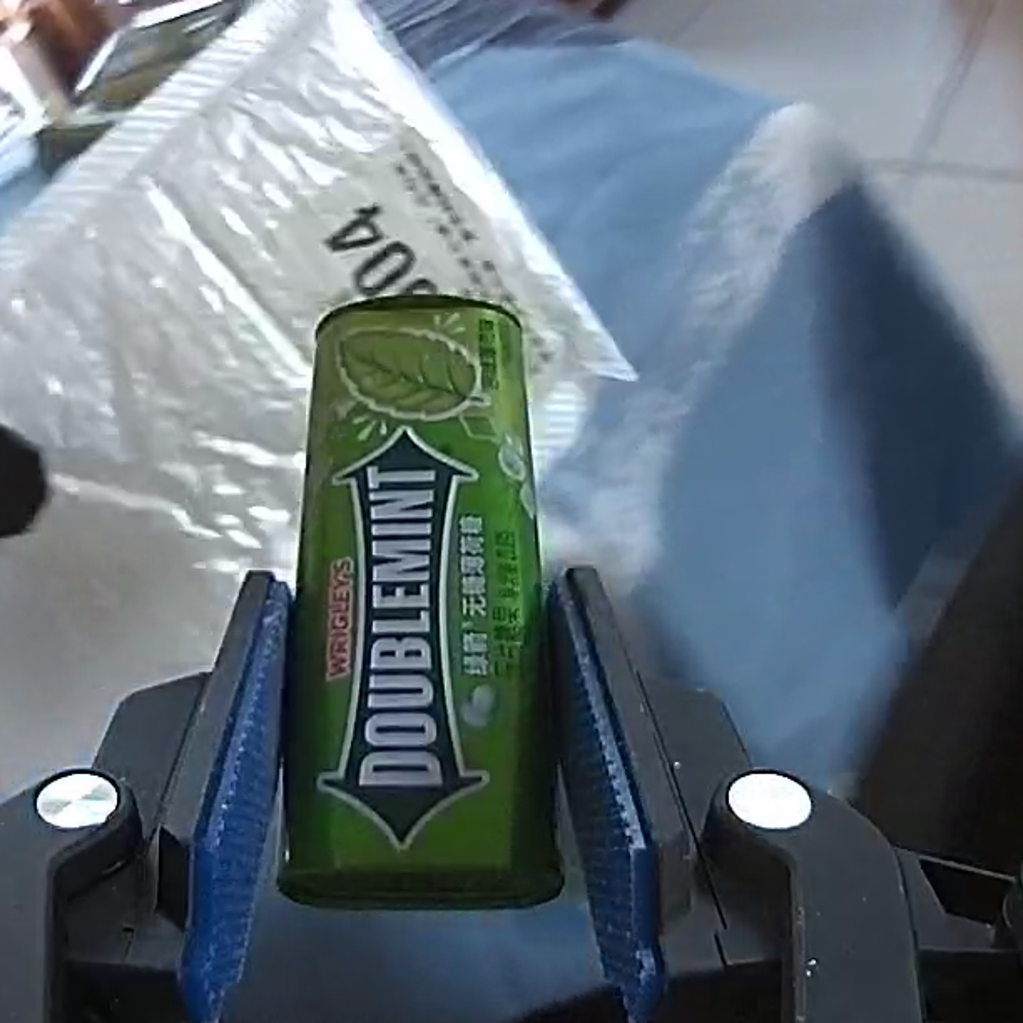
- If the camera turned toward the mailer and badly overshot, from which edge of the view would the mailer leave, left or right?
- Right.
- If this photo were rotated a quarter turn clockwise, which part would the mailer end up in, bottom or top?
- Top.
